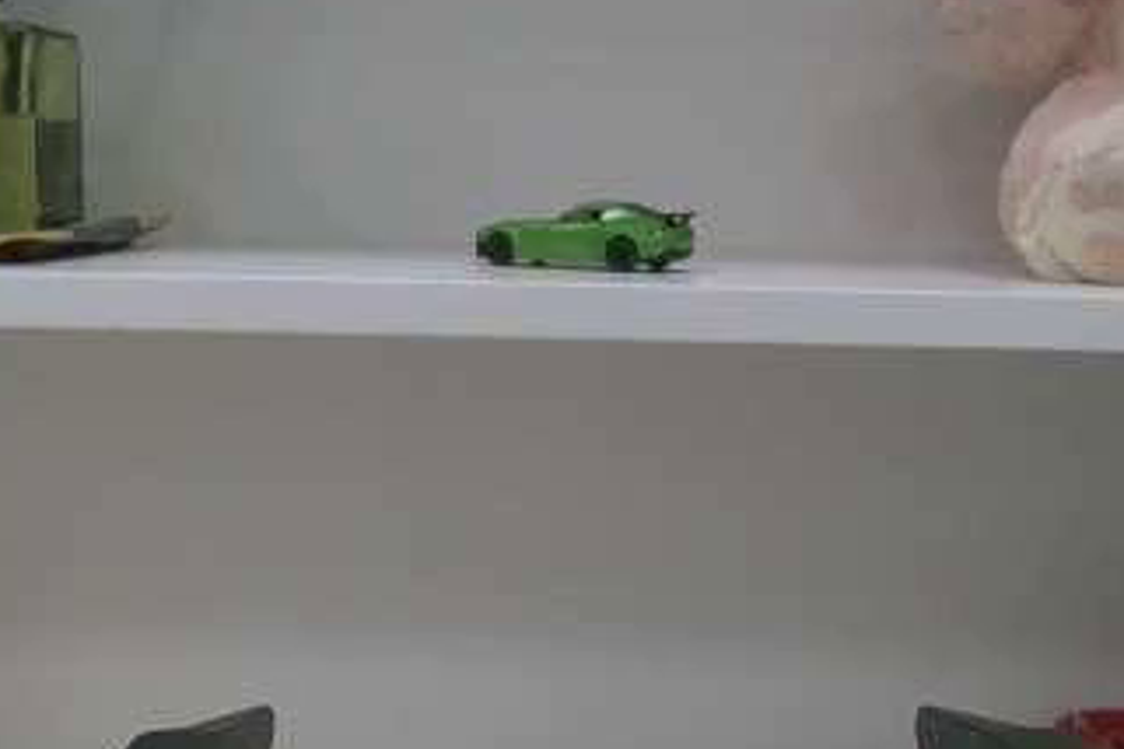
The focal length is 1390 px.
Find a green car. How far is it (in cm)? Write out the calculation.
Position in the image: (604, 232)
Endpoints: (485, 228), (691, 240)
Size in pixels = √((691 - 485)² + (240 - 228)²) = 206 px
Actual size ≈ 7.7 cm
Distance = focal length × actual size / size in pixels = 1390 × 7.7 / 206 = 52.0 cm
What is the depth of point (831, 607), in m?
0.712
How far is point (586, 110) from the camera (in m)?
0.669
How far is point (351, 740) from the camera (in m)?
0.727
